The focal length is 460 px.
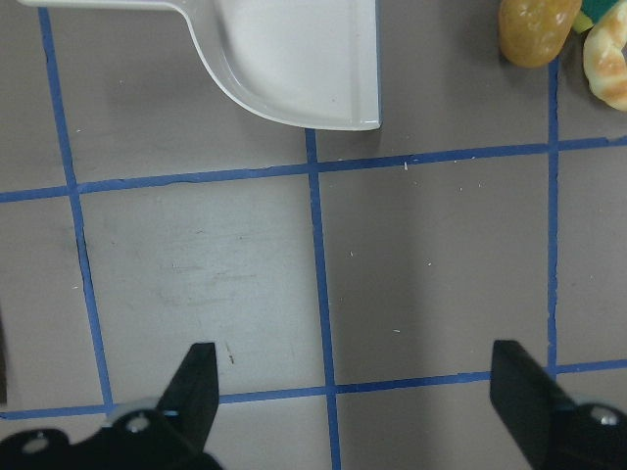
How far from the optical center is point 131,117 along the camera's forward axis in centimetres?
44.2

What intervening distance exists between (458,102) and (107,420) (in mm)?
490

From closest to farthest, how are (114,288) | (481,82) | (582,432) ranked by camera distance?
1. (582,432)
2. (481,82)
3. (114,288)

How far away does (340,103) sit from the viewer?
43.8cm

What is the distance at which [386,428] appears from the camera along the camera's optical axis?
505 mm

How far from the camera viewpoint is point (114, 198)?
1.494ft

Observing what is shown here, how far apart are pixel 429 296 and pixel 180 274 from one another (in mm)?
258

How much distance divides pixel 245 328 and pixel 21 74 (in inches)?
12.92

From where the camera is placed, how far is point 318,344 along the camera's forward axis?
48.6cm

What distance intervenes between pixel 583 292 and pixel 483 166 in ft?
0.57

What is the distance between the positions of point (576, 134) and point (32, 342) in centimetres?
59.6

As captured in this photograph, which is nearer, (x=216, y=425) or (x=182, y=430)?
(x=182, y=430)

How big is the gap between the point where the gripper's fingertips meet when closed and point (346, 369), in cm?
35.0

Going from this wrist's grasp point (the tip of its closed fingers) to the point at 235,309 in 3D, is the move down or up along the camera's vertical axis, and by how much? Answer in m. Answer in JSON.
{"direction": "down", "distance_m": 0.041}

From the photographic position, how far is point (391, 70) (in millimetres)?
438

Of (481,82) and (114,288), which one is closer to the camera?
(481,82)

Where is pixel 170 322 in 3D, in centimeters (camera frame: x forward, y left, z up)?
(47.9, 15.8, -9.3)

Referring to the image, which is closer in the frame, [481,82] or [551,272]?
[481,82]

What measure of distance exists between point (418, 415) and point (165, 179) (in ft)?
1.21

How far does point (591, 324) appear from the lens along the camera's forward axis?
0.49 metres

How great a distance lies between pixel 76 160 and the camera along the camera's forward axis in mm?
448

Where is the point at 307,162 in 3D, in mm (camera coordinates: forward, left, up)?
(452, 14, 71)

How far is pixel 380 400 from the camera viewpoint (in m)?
0.50

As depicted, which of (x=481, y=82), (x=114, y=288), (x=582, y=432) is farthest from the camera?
(x=114, y=288)

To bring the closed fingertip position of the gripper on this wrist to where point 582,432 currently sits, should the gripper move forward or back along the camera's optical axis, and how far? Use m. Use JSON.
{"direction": "back", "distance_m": 0.070}

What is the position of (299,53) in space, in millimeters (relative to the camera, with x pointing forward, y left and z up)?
(431, 21, 170)

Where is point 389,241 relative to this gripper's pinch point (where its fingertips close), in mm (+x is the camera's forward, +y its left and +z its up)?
(309, -58, 31)
